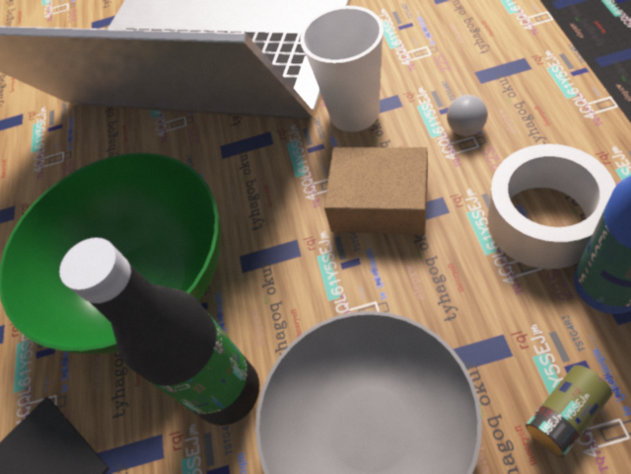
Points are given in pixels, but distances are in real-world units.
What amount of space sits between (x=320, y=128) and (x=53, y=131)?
0.336 m

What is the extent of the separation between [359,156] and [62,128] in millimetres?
392

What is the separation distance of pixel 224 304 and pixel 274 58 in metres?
0.320

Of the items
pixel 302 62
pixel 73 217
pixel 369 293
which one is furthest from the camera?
pixel 302 62

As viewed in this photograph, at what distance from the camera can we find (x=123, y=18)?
778 millimetres

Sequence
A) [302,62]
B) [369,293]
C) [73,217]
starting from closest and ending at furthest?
[369,293]
[73,217]
[302,62]

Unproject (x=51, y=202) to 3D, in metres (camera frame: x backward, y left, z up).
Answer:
(-0.545, 0.252, 0.033)

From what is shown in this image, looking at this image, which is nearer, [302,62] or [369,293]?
[369,293]

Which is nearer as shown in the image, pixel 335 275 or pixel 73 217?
pixel 335 275

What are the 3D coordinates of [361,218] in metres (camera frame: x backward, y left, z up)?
(-0.522, -0.043, 0.017)

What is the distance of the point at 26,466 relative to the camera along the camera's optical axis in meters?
0.479

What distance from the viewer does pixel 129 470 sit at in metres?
0.467

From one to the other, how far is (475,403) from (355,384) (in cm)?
10.4

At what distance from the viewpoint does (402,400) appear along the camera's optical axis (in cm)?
45.1

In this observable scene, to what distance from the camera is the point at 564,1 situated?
5.091 ft

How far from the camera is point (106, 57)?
517 millimetres

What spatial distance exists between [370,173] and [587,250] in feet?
0.656

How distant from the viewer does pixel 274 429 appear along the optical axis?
437 millimetres

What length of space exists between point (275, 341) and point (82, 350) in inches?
6.22

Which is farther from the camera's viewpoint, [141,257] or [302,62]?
[302,62]

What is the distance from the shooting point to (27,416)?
50.3 centimetres

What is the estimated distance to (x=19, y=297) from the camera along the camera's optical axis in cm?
50.2

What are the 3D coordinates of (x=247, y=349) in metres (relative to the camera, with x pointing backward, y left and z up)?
(-0.504, 0.060, -0.100)
